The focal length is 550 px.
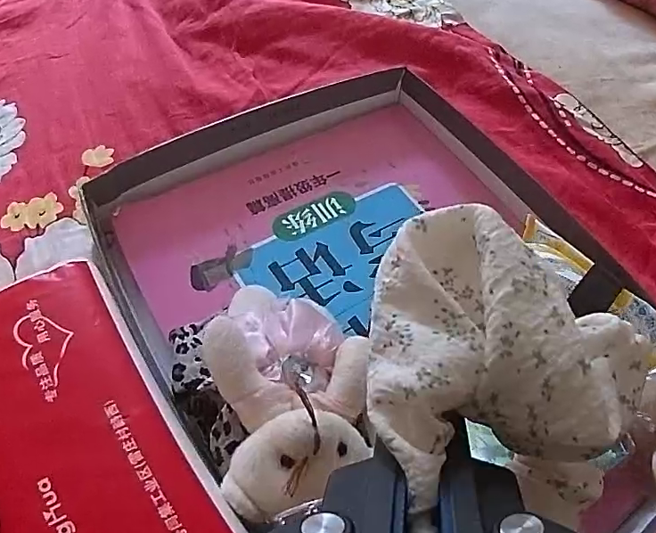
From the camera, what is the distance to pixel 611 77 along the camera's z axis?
42.8 centimetres

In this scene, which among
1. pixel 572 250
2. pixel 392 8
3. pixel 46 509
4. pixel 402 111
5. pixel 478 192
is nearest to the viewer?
pixel 46 509

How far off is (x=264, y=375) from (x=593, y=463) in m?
0.117

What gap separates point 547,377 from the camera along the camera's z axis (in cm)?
9.1

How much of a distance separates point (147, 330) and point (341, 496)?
19.0cm

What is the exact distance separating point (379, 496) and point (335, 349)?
120mm

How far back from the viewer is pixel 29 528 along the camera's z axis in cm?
13.1

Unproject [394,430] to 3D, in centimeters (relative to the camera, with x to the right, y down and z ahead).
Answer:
(1.1, 2.9, 9.4)

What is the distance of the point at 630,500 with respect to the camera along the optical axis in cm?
21.5

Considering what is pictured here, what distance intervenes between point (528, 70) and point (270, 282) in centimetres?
28.2

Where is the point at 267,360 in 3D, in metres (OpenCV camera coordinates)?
(-0.022, 0.033, 0.194)

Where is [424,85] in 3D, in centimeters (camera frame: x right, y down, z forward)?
(6.1, -12.0, 34.2)

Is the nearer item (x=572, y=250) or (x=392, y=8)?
(x=572, y=250)

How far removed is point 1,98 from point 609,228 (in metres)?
0.466

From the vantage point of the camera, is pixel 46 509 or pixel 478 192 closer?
pixel 46 509

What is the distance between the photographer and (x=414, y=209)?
31.6cm

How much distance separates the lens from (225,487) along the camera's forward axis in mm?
168

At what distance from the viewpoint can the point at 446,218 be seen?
10.7 centimetres

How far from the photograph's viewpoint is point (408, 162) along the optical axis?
1.107 ft

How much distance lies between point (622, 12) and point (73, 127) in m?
0.586

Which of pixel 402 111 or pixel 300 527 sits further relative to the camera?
pixel 402 111

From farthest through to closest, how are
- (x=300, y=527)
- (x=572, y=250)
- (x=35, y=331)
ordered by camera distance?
(x=572, y=250) > (x=35, y=331) > (x=300, y=527)

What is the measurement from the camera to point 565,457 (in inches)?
3.70
